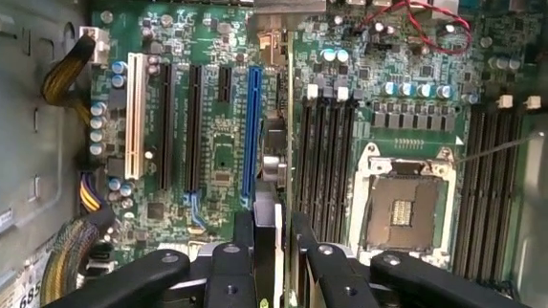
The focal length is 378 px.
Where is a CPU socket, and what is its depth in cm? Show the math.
Pixel: (410, 211)
Edge pixels: (352, 201), (453, 208)
Apparent size = √((453 − 352)² + (208 − 201)²) = 101 px
Physical size ≈ 7.7 cm
Distance = focal length × physical size ÷ apparent size = 378 × 7.7 ÷ 101 = 28.8 cm
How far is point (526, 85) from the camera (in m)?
0.27
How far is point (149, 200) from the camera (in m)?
0.27
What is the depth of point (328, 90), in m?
0.25
